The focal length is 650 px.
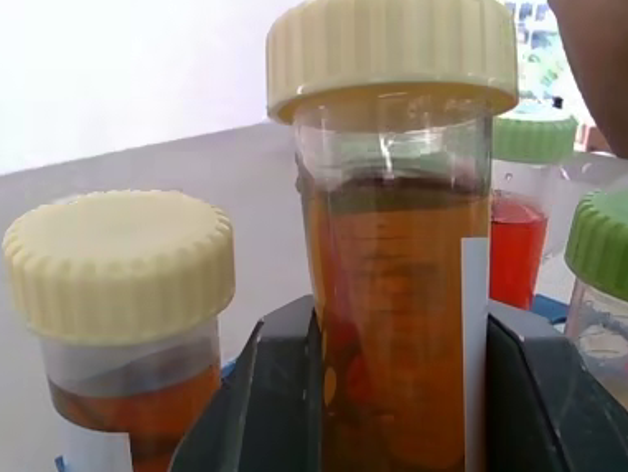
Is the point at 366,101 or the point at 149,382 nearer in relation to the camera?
the point at 366,101

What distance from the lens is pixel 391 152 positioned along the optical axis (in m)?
0.08

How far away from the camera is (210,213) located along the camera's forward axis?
0.12 m

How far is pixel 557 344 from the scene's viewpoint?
0.07 m

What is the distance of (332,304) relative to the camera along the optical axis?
0.276 feet

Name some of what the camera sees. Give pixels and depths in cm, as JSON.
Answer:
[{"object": "cream cap", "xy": [393, 50], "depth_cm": 7.4}]

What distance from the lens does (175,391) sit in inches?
4.28

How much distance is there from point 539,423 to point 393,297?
0.075ft

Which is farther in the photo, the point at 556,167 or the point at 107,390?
the point at 556,167

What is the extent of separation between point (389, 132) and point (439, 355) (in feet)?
0.09

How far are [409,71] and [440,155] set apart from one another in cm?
1.1

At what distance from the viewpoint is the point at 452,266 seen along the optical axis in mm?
79

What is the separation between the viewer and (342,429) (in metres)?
0.08

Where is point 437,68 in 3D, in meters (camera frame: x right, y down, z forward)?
(0.014, -0.019, 0.074)

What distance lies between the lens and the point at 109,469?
11.2 centimetres

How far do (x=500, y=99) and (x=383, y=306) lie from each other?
2.9 centimetres

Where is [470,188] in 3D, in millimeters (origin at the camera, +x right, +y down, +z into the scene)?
(19, -6, 80)

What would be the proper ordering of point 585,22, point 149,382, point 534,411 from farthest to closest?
point 585,22, point 149,382, point 534,411
